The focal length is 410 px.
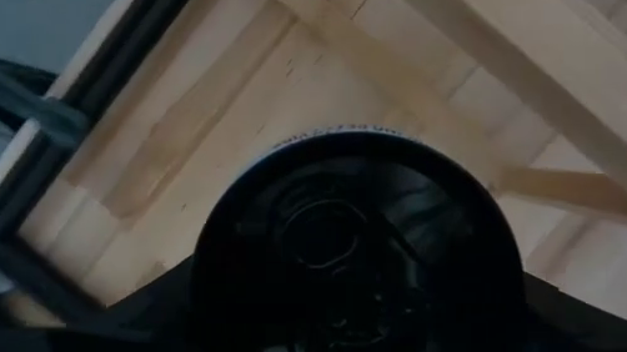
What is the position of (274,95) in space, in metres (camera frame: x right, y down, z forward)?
(-0.027, -0.055, 0.279)

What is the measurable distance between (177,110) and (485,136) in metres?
0.211

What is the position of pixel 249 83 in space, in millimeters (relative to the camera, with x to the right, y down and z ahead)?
(-44, -64, 279)

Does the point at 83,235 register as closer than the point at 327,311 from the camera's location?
No

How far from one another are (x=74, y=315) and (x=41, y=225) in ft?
0.232

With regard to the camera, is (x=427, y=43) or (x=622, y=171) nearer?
(x=622, y=171)

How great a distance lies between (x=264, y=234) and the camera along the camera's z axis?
7.3 centimetres

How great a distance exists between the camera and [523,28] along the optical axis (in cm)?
10.9

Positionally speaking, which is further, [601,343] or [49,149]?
[49,149]

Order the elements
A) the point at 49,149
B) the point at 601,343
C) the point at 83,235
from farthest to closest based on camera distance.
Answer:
the point at 83,235 > the point at 49,149 > the point at 601,343

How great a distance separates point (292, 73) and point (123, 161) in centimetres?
13.6

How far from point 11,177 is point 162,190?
10.1 centimetres

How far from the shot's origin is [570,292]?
279mm

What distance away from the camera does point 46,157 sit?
0.271 m

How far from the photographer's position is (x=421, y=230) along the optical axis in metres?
0.073

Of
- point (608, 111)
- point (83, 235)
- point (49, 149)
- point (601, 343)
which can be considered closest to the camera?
point (601, 343)

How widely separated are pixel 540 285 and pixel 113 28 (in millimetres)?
282

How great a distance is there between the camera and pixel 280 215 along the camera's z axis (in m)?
0.073

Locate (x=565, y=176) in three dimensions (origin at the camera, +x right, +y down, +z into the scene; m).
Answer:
(0.128, 0.000, 0.206)

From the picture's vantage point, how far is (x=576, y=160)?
273 millimetres

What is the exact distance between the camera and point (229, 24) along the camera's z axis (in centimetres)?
27.7

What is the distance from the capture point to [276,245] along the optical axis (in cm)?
7.3
